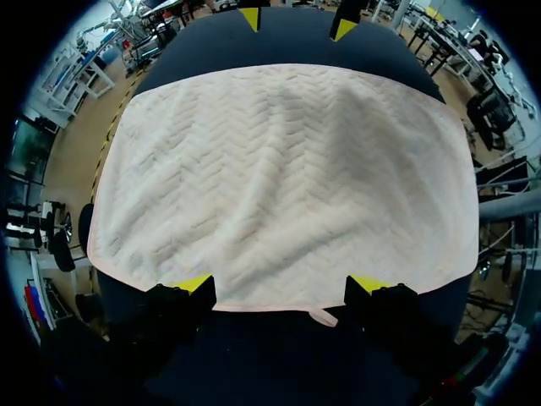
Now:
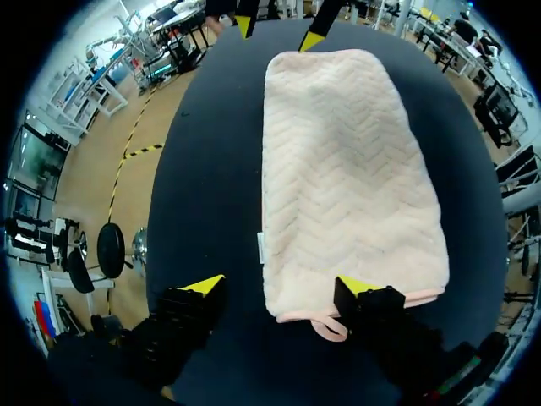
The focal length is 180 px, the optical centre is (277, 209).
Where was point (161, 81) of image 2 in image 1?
[147, 63]
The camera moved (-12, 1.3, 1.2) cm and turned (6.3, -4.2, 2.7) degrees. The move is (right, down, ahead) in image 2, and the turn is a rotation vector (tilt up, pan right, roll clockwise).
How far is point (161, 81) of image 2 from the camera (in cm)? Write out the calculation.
In image 1: (147, 63)
Lens distortion: too large to triangulate
Depth by eye: about 134.5 cm
